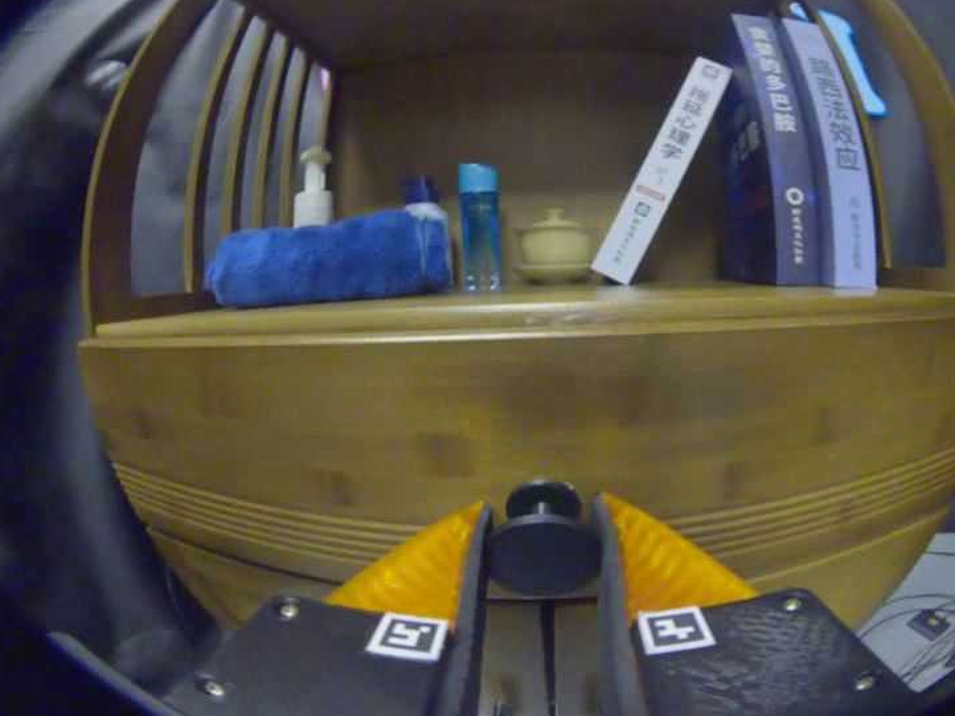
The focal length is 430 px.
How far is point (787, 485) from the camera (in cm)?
14.5
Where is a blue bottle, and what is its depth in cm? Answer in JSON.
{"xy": [476, 179], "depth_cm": 39.4}
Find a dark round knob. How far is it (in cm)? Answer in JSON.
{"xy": [541, 545], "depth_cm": 11.0}
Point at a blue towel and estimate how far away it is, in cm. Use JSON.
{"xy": [365, 258], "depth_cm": 25.5}
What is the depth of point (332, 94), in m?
0.443
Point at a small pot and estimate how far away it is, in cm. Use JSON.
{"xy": [553, 241], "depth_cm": 38.3}
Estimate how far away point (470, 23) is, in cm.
37.4
